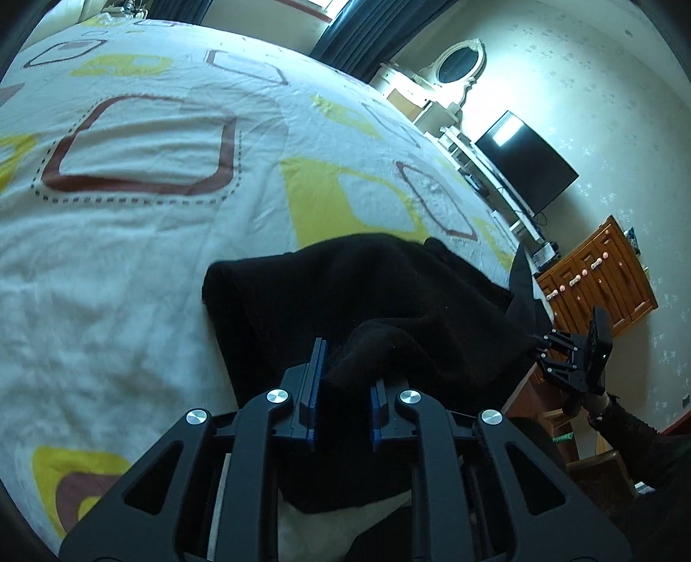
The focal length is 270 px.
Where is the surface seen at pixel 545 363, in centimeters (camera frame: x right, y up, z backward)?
(30.2, -12.7, -30.2)

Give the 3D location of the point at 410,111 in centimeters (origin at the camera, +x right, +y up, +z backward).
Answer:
(65.6, 166.6, -221.6)

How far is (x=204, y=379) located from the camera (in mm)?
126

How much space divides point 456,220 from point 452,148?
1986 mm

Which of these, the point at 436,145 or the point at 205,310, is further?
the point at 436,145

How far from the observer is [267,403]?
0.235 feet

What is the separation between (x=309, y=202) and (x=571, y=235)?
7.340ft

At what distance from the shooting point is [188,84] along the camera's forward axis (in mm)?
300

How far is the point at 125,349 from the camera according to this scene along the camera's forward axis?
0.346 feet

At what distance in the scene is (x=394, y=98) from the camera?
234.1 centimetres

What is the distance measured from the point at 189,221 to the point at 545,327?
32.95 inches

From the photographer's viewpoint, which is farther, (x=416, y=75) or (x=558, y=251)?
(x=416, y=75)

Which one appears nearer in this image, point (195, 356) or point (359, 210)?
point (195, 356)

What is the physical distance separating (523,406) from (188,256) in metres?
1.79

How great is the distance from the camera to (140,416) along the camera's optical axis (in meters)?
0.09

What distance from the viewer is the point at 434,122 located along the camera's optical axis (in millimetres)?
2154

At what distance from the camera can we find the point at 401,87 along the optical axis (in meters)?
2.23

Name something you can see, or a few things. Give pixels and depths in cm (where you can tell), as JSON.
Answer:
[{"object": "TV", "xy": [524, 169], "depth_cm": 160.7}, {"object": "bed sheet", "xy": [143, 241], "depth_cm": 14.5}, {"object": "wooden dresser", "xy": [605, 276]}, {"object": "mirrored vanity", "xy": [457, 69], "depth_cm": 211.0}]
